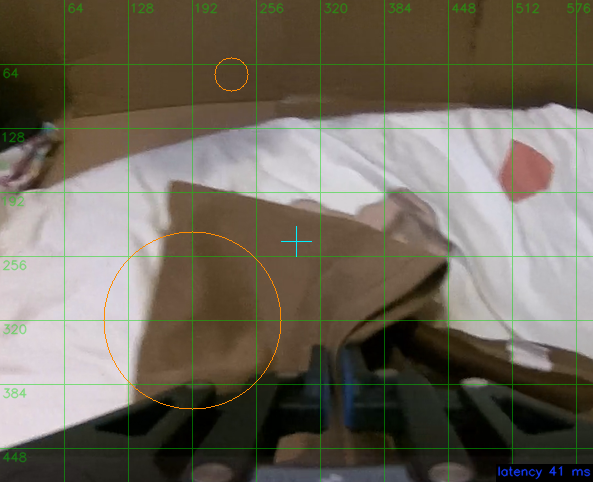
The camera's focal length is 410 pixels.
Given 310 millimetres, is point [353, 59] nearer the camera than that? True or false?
false
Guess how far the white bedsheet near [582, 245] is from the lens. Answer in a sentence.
The white bedsheet near [582, 245] appears at a camera distance of 281 millimetres.
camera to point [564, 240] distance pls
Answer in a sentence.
Point [564, 240] appears at a camera distance of 286 millimetres.
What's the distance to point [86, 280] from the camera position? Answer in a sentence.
The z-distance from the camera to point [86, 280] is 283 millimetres.
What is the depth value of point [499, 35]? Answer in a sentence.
The distance from the camera to point [499, 35] is 366 millimetres.
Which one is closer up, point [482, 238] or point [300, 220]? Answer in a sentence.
Checking point [482, 238] against point [300, 220], the one with less depth is point [300, 220].
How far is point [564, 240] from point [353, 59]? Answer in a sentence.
The segment joining point [564, 240] and point [353, 59] has a length of 318 millimetres.
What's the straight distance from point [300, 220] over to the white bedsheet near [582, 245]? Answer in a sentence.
Point [300, 220] and the white bedsheet near [582, 245] are 241 millimetres apart.
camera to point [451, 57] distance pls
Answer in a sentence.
Point [451, 57] lies at roughly 440 millimetres from the camera.
